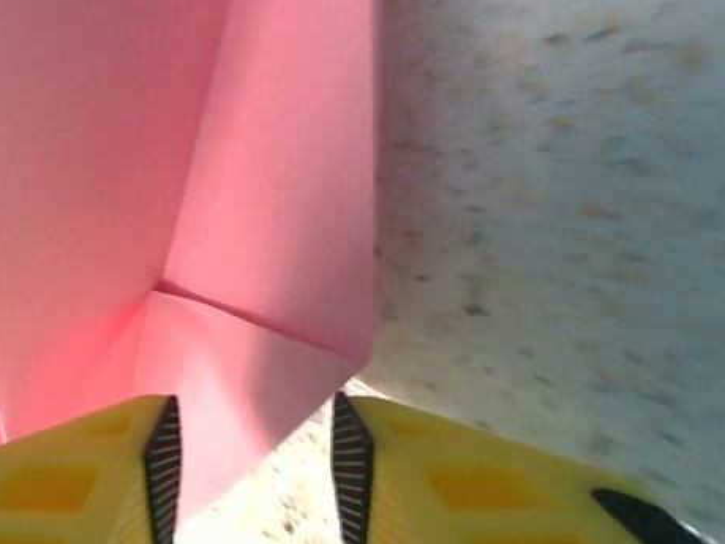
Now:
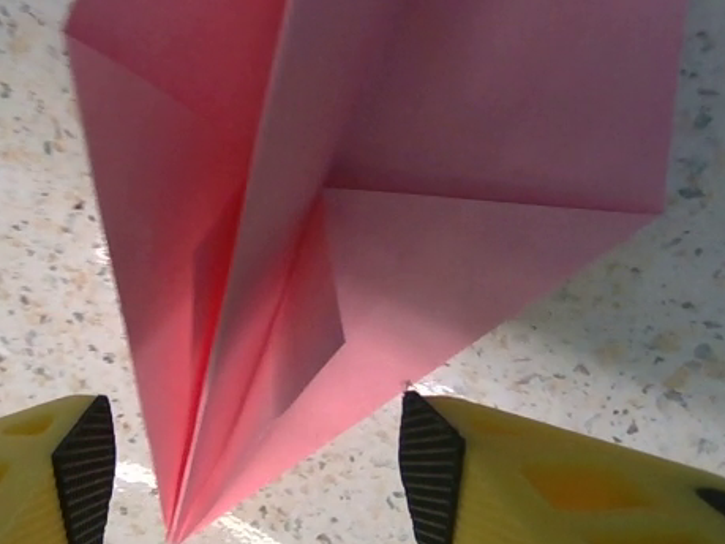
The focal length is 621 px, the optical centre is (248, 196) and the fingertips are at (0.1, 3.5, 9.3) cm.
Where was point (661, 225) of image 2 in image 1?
[447, 341]
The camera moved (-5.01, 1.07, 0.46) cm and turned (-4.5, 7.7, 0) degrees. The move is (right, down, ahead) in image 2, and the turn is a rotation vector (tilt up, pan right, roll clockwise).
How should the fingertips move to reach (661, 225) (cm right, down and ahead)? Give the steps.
Match in image 1: (447, 341)
Lens distortion: small
With the camera's turn undone = (447, 341) rotated by (4.5, -7.7, 0) degrees = (356, 286)
Parallax in x = 356 - 661 = -305 px
Pixels from centre = 356 - 248 = 108 px
Depth = (focal length × move right - pixels from centre × move ahead) / parallax = (621 × (-5.01) - 108 × 0.46) / (-305) = (-3111.21 - 49.68) / (-305) = -3160.89 / (-305) = 10.4 cm
Right of the camera = (x - centre x) × depth / focal length = (661 - 248) × 10.4 / 621 = 6.9 cm
Down from the camera = (y - centre y) × depth / focal length = (225 - 196) × 10.4 / 621 = 0.5 cm
Offset = (right, down, depth) - fingertips = (6.9, 0.5, 10.4) - (0.1, 3.5, 9.3) = (6.8, -3.0, 1.1) cm
Between the fingers? no
